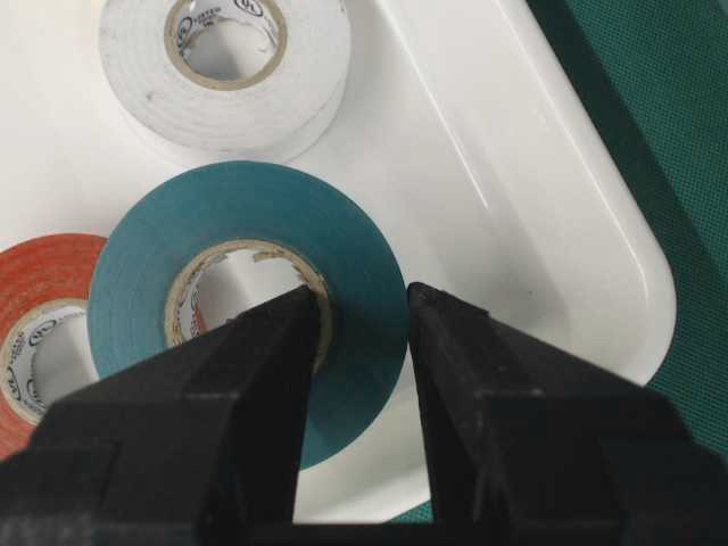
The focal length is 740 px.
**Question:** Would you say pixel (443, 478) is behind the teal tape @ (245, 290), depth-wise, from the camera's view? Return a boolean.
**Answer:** false

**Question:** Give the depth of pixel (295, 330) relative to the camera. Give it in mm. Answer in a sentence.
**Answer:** Seen from the camera, pixel (295, 330) lies at a depth of 122 mm.

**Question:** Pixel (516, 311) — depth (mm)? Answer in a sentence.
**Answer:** The camera sees pixel (516, 311) at a depth of 235 mm.

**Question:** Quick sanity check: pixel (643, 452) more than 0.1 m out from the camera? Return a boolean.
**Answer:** false

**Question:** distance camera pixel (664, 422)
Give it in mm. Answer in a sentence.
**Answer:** Along the camera's viewing axis, pixel (664, 422) is 82 mm out.

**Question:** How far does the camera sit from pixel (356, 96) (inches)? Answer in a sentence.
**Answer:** Pixel (356, 96) appears at a camera distance of 9.6 in.

